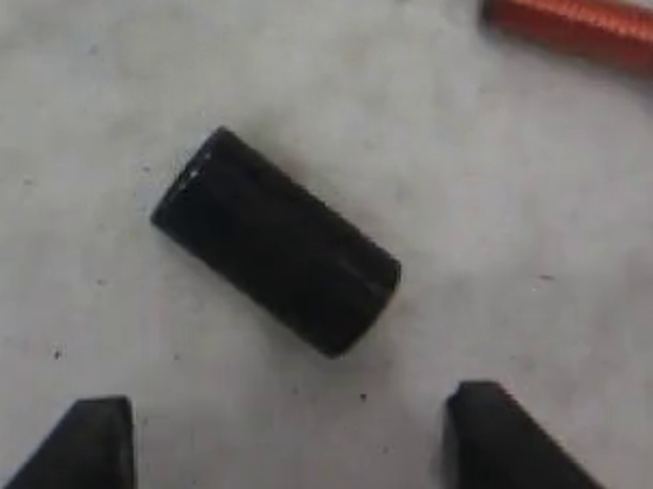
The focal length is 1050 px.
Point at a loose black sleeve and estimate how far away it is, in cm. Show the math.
Location: (274, 240)
Edge pixels: (183, 171), (376, 319)
Apparent size = √((376 - 183)² + (319 - 171)²) = 243 px
Actual size ≈ 3.4 cm
Depth = focal length · actual size / apparent size = 1050 · 3.4 / 243 = 14.7 cm
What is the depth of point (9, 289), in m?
0.157
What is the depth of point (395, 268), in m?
0.151
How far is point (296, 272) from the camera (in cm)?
14.5
